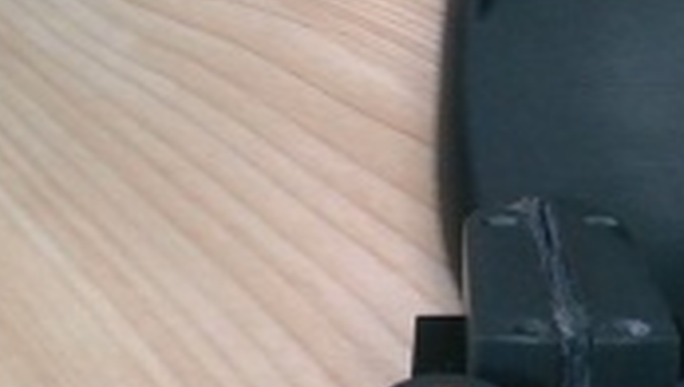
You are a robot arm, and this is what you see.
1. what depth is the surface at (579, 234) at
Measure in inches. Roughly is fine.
Approximately 4 in.
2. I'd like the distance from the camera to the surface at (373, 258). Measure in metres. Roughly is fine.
Somewhere near 0.17 m.
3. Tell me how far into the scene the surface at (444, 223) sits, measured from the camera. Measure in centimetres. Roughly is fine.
Approximately 16 cm.
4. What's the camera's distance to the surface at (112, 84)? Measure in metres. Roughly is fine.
0.22 m, roughly.
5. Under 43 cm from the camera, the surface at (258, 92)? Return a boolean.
true
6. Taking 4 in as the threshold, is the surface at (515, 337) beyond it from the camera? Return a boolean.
false
